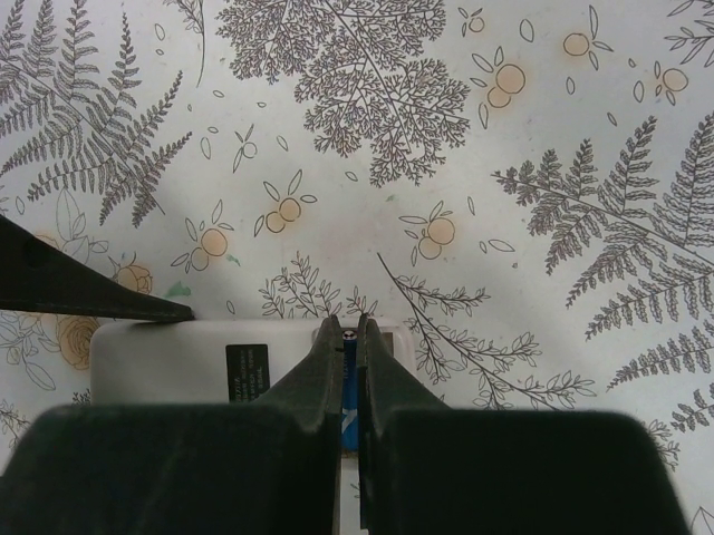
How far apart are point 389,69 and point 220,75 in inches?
2.90

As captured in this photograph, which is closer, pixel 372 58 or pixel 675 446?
pixel 675 446

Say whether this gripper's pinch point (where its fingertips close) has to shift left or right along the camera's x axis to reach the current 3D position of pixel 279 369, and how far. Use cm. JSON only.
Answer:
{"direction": "left", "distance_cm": 2.7}

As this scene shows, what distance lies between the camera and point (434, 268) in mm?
162

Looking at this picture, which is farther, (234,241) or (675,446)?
(234,241)

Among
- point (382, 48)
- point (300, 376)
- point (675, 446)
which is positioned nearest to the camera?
point (300, 376)

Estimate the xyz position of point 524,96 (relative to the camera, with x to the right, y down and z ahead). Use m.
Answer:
(0.060, -0.063, 0.156)

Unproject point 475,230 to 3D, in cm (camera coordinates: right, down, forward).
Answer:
(4.3, -1.5, 15.9)

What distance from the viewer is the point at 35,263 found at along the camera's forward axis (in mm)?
111

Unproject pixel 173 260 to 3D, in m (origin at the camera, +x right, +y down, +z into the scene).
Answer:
(-0.080, -0.005, 0.190)

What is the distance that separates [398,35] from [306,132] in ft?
0.168

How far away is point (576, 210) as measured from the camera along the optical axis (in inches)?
5.93

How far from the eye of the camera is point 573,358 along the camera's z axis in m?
0.150

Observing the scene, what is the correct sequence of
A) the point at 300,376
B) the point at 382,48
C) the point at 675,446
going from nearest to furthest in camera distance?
the point at 300,376, the point at 675,446, the point at 382,48

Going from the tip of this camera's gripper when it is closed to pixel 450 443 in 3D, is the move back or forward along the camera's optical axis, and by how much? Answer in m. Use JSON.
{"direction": "back", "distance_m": 0.117}

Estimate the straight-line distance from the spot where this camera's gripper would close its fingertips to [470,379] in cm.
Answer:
4.8

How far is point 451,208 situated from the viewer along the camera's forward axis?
161 mm

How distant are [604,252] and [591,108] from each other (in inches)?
1.97

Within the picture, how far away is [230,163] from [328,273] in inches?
2.51

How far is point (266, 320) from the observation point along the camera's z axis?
165mm

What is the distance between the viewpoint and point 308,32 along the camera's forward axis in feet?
0.579

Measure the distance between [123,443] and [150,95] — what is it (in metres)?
0.201

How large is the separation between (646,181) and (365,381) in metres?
0.121

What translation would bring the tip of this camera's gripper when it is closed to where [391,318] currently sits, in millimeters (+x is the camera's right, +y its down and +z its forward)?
(14, -2, 17)

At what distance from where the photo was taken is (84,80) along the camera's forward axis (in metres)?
0.204

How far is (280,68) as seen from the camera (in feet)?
0.588

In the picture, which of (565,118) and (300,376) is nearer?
(300,376)
